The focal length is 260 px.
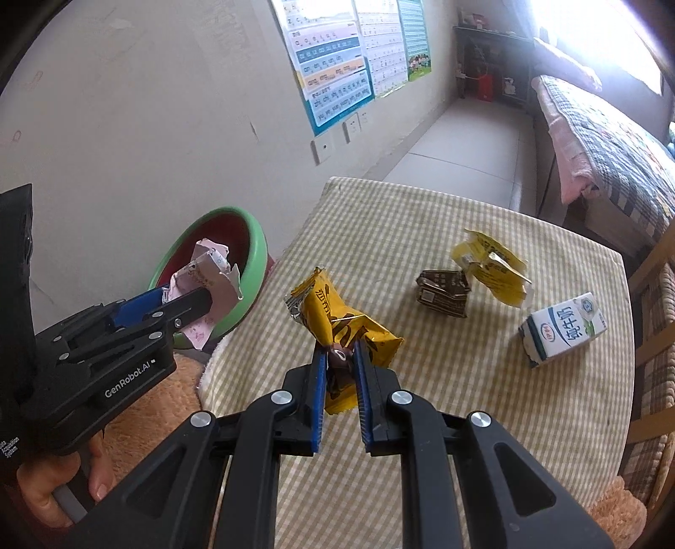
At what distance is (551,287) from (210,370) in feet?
1.414

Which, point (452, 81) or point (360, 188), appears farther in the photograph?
point (452, 81)

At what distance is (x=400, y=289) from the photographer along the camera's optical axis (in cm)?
29.8

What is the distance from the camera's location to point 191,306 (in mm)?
139

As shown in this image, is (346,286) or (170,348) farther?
(346,286)

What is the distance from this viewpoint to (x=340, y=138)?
2.625 ft

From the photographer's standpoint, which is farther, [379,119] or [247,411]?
[379,119]

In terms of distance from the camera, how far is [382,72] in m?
0.801

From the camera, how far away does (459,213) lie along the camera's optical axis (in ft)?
1.123

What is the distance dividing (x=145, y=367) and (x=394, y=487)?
226mm

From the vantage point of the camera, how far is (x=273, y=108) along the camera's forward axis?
0.540 m

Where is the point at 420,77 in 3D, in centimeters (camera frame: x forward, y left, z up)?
(106.3, -47.1, 117.9)

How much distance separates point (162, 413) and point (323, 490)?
6.99 inches

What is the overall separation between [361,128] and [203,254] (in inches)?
36.85

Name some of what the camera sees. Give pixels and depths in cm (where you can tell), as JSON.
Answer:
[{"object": "small milk carton", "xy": [563, 327]}, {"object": "yellow snack wrapper", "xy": [338, 321], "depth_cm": 12.4}, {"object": "checked table", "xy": [422, 380], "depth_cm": 23.6}, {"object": "brown wrapper", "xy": [443, 287], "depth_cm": 24.8}, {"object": "pink wrapper", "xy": [207, 270], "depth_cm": 15.3}, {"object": "bin", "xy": [249, 275], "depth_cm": 31.7}]

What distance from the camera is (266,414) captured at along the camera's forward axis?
69 mm

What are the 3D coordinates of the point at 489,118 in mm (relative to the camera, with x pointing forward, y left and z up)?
(1380, -1118, 1228)

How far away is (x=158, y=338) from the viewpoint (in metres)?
0.091
